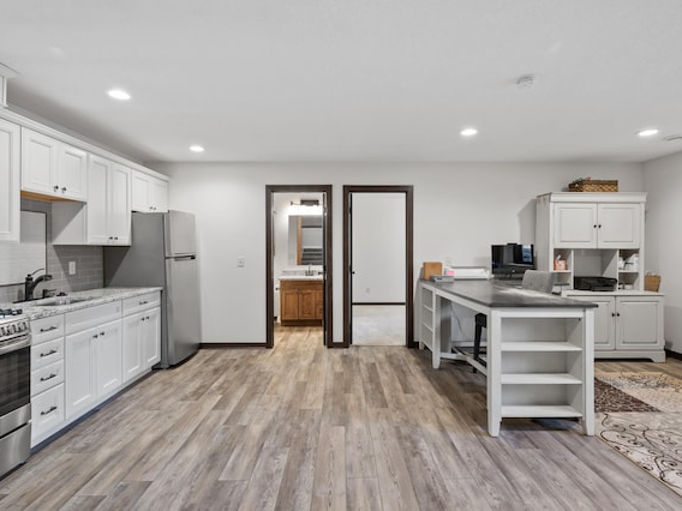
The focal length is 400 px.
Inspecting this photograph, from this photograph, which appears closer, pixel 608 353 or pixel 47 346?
pixel 47 346

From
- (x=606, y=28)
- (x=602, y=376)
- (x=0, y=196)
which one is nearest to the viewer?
(x=606, y=28)

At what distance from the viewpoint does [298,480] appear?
221 centimetres

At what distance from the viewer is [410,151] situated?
4630 mm

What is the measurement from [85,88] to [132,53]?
0.78 meters

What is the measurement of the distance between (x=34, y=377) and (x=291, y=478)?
5.71 ft

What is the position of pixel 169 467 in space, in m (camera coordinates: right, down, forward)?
(-1.01, 1.26, 2.35)

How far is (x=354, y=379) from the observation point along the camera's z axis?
393cm

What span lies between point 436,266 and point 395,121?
2166mm

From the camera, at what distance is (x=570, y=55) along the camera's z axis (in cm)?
234

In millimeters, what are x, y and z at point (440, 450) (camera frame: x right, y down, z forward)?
(633, 1246, 2521)

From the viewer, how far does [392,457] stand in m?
2.44

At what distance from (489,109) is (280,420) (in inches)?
117

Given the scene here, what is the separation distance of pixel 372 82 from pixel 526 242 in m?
3.49

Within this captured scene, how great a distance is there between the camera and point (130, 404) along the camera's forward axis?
3313 mm

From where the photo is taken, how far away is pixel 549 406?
293 centimetres

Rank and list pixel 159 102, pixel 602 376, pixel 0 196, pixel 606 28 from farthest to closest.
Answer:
pixel 602 376 → pixel 159 102 → pixel 0 196 → pixel 606 28

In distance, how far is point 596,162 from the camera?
5.17m

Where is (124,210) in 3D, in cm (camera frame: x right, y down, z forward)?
(-225, -47, 411)

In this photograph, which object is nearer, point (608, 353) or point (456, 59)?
point (456, 59)

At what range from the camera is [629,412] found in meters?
3.15

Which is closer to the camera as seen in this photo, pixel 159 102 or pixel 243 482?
pixel 243 482

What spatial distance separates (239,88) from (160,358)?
297 centimetres
